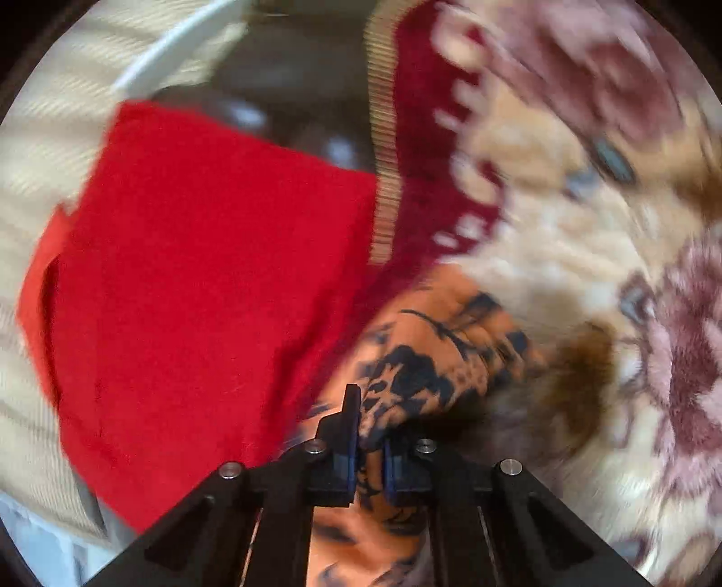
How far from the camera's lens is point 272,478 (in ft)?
0.216

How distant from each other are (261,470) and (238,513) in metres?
0.017

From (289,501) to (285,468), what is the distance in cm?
1.4

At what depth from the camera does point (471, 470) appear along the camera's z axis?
0.223ft

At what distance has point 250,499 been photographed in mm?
62

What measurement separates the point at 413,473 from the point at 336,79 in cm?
38.4

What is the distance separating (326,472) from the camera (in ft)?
0.236

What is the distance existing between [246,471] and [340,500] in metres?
0.029

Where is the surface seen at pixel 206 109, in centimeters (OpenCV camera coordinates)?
(-22.2, -28.9, 25.7)

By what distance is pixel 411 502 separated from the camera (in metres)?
0.068

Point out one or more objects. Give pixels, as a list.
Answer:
- red throw (202,280)

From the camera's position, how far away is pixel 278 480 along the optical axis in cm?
6.5

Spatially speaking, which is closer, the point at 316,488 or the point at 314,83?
the point at 316,488

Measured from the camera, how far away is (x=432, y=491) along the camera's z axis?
64 millimetres

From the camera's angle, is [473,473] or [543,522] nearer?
[543,522]

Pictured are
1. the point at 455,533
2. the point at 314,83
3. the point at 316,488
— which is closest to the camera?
the point at 455,533

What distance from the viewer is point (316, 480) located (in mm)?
69

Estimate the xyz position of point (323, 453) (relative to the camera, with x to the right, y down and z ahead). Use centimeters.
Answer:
(-1.3, 4.2, 7.6)
